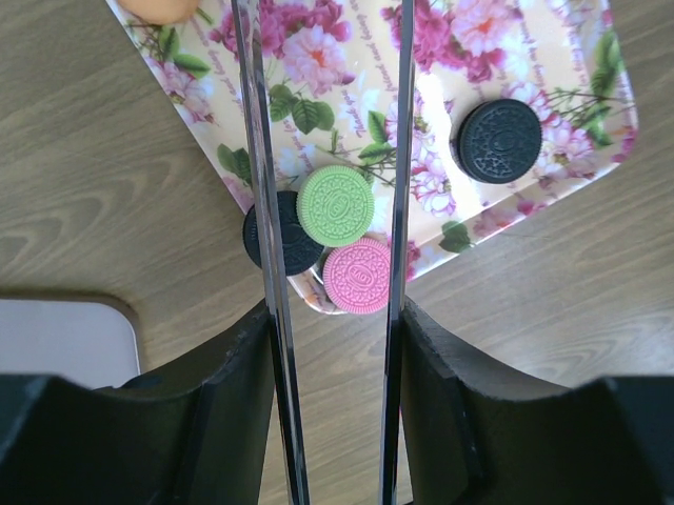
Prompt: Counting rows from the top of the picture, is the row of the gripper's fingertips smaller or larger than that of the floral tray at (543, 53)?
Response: The row number is larger for the gripper's fingertips.

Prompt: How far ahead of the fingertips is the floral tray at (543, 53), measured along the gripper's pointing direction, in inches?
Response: 5.8 inches.

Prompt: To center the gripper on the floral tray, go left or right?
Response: Right!

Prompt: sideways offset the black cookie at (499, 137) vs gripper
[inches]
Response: Probably 3.5 inches right.

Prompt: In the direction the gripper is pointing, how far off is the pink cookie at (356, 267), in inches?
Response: Around 2.5 inches to go.

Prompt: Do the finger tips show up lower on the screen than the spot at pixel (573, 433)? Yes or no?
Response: No.

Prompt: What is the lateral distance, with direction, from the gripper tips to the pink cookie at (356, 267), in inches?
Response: Just about 0.4 inches right.

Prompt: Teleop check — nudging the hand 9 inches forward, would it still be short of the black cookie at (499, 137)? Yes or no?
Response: no

